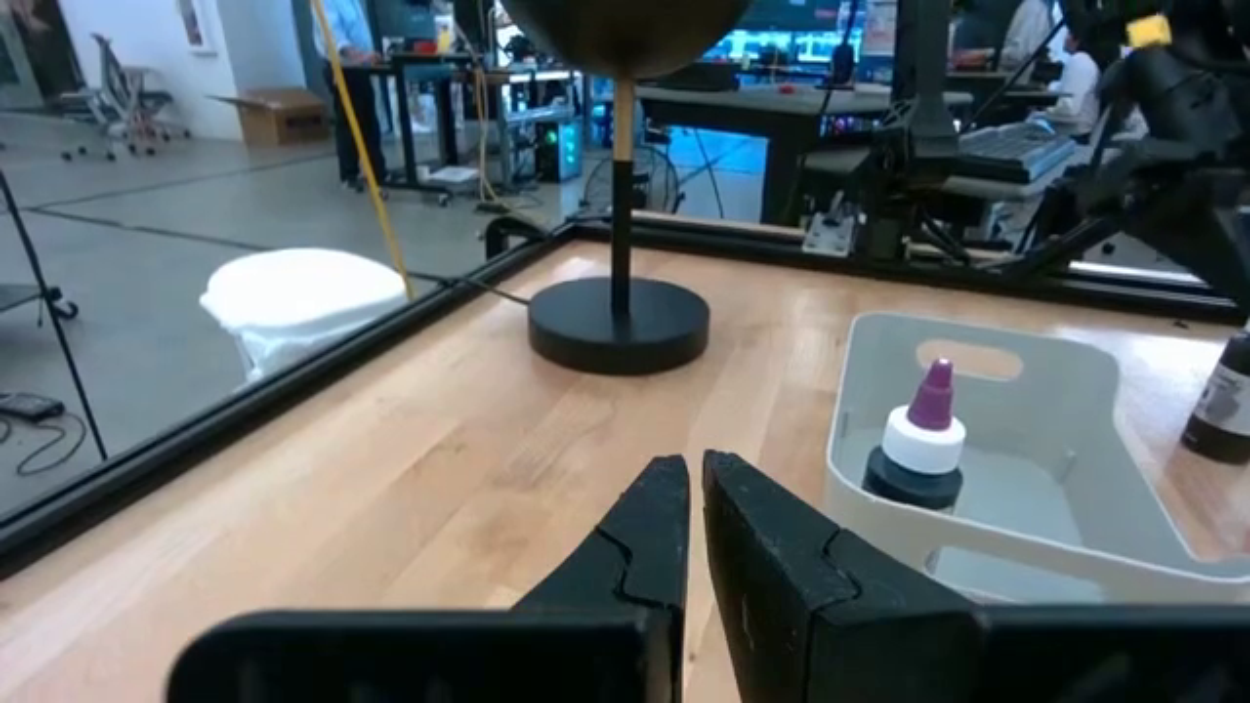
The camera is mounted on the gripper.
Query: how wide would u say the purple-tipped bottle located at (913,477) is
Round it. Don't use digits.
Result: three centimetres
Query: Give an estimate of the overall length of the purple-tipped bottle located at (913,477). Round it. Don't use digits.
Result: six centimetres
